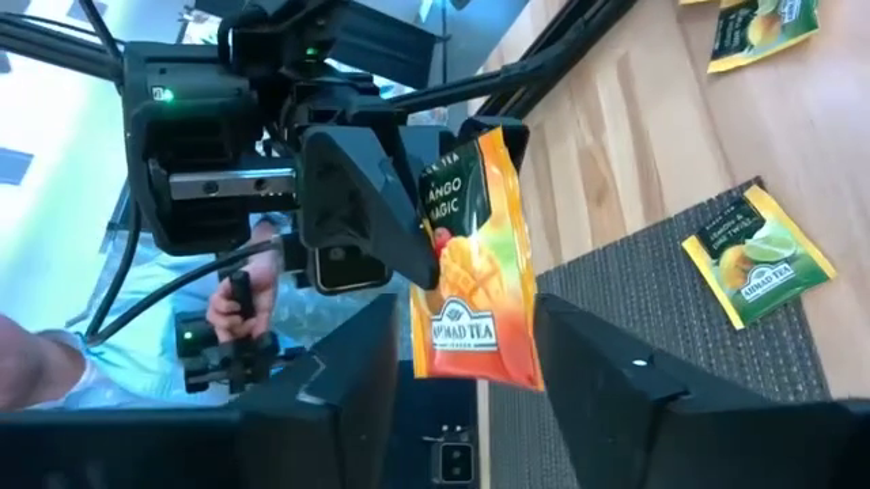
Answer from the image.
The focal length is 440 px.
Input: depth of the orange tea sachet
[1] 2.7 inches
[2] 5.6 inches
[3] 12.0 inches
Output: 2
